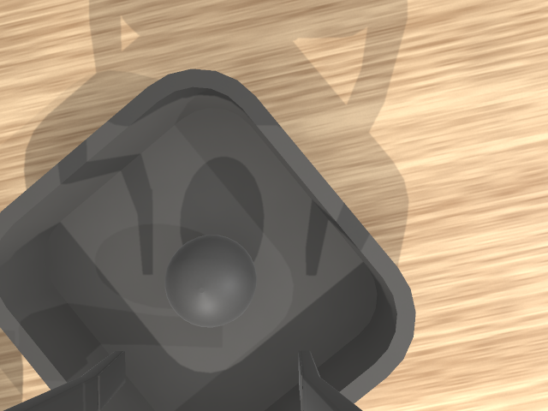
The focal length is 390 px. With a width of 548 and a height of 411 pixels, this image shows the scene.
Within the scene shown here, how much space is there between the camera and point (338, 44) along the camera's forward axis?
0.191 meters

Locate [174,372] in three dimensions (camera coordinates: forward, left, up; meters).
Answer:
(0.192, 0.049, -0.083)

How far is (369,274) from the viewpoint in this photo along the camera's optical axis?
0.618ft

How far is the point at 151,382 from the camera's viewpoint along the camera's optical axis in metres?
0.192

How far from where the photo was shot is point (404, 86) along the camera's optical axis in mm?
190

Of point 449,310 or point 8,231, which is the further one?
point 449,310

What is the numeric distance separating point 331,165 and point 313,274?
0.178ft

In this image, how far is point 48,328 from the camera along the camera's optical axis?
17.1cm

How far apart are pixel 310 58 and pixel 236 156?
0.199 feet

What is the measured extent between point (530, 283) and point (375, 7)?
155mm

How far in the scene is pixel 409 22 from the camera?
0.190 m

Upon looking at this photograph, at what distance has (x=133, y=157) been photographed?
0.189m

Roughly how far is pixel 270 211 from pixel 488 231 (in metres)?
0.107

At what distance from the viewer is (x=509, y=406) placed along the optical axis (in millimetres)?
190

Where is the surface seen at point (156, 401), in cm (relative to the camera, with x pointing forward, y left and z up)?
(19.2, 5.8, -9.7)

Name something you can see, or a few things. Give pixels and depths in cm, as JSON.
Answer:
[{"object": "tray", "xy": [169, 196], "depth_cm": 19.1}]

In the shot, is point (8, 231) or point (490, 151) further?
point (490, 151)
